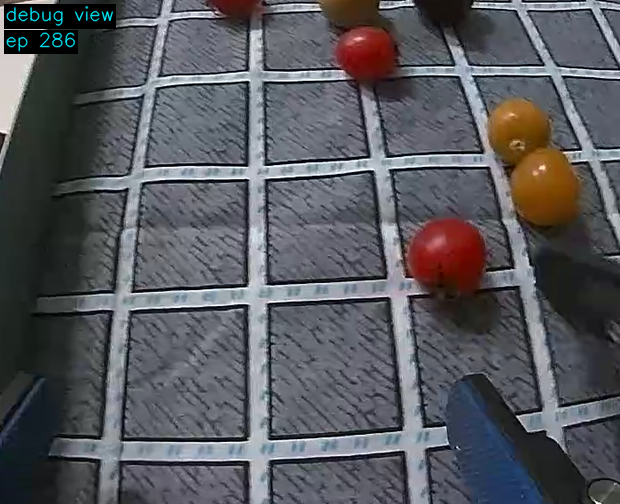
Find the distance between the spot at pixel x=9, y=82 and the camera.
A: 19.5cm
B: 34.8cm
A
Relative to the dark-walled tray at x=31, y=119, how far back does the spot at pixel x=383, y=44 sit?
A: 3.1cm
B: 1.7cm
A
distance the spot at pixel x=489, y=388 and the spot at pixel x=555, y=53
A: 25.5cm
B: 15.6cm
B
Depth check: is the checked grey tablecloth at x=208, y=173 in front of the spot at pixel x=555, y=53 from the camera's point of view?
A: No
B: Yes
B
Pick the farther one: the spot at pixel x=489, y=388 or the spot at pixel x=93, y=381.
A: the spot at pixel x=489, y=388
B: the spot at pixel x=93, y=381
B
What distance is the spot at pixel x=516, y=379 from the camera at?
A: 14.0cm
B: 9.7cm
A
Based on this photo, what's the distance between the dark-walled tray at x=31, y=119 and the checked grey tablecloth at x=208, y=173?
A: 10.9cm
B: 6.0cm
B
